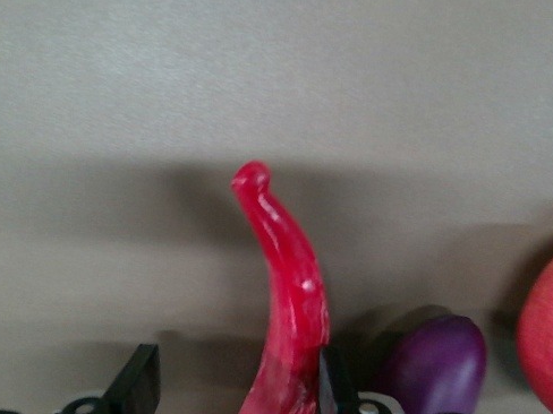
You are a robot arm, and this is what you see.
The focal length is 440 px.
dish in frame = No
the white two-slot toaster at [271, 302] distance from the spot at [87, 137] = No white two-slot toaster visible
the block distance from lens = Not in view
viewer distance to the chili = 6 in
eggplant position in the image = [437, 367]
